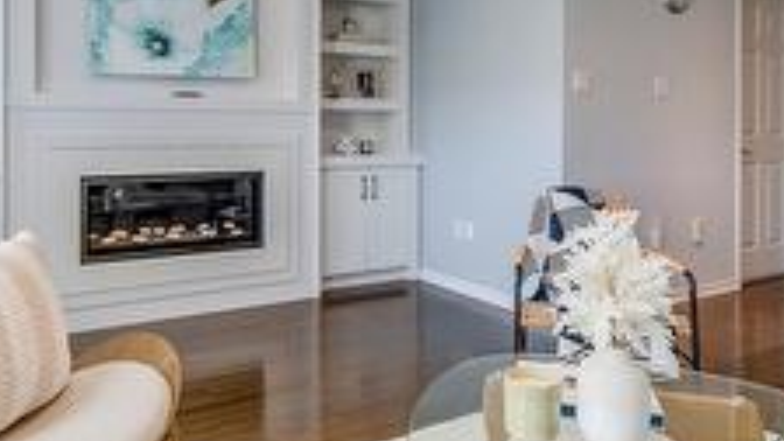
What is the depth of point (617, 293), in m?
1.530
